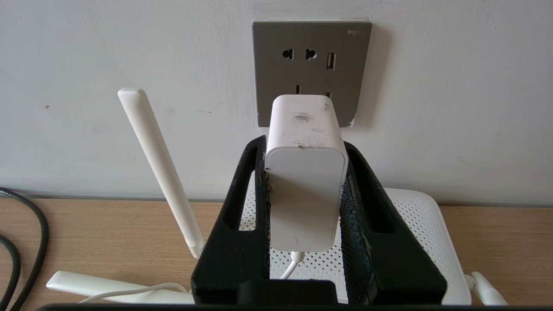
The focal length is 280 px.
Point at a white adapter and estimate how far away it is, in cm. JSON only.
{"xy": [304, 172], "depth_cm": 10.3}
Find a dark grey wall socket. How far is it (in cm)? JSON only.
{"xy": [311, 52], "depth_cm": 20.5}
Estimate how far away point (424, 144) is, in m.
0.261
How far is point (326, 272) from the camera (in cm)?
23.5
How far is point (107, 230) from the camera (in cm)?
28.4
